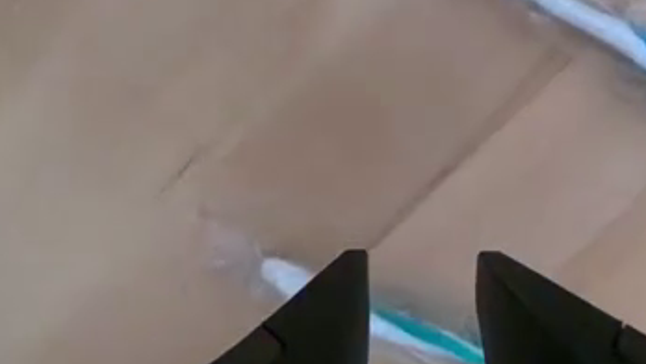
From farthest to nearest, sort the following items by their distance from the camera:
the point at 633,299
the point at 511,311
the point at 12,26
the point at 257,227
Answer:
the point at 633,299, the point at 257,227, the point at 12,26, the point at 511,311

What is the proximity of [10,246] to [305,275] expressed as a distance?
2.98 inches

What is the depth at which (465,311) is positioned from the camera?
0.596 ft

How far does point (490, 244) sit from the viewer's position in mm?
175

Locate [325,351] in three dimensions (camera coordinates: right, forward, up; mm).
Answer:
(0, 69, -20)

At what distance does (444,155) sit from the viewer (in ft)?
0.541

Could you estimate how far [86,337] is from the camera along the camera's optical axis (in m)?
0.168

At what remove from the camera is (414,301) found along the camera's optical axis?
7.02 inches

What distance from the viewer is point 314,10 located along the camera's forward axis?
0.486 feet

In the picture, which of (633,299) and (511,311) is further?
(633,299)

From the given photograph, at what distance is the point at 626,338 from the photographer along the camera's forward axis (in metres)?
0.068

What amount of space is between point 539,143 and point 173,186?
10.1 centimetres

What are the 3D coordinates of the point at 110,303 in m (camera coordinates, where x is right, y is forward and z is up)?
(-0.057, 0.166, -0.033)

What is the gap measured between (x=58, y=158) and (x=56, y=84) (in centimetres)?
1.8

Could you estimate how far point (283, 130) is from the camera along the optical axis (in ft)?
0.514

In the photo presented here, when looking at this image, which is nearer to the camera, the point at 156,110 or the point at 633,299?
the point at 156,110

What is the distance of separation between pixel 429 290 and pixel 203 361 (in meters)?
0.069

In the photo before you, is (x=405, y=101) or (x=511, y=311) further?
(x=405, y=101)

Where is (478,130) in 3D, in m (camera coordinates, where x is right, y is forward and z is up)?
(0.043, 0.164, 0.014)

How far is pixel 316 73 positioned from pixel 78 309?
8.9cm

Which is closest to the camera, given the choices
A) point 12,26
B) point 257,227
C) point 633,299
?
point 12,26

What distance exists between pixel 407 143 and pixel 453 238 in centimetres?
3.3

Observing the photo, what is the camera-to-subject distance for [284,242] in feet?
0.547
